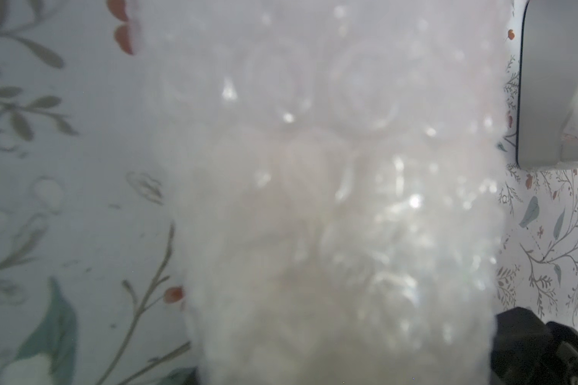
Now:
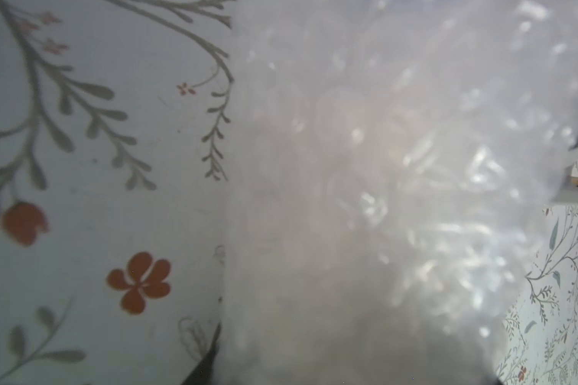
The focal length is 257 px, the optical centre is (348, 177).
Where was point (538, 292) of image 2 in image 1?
[537, 277]
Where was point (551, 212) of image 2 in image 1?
[557, 198]
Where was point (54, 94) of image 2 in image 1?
out of view
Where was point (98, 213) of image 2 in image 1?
out of view
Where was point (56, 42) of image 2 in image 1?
out of view
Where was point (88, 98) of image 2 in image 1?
out of view
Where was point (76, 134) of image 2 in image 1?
out of view
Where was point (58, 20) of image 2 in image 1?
out of view
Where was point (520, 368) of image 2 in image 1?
hidden
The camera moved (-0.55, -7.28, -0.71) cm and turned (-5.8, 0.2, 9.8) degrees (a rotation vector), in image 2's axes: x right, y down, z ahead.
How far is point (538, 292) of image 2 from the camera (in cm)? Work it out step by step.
Match in image 1: (537, 277)
Lens distortion: small, but non-square pixels can throw off triangulation
Depth ≈ 25.5 cm
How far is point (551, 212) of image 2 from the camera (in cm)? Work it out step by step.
Match in image 1: (557, 198)
Lens distortion: small
Corrected for the turn = (557, 198) rotated by (5.8, -0.2, -9.8) degrees = (555, 136)
Shift in y = 136 − 212 = -76 px
Pixels from centre = 136 − 177 = -41 px
Depth = (focal length × move down − pixels from centre × move ahead) ÷ shift = (257 × (-7.28) − (-41) × (-0.71)) ÷ (-76) = (-1870.96 − 29.11) ÷ (-76) = -1900.07 ÷ (-76) = 25.0 cm
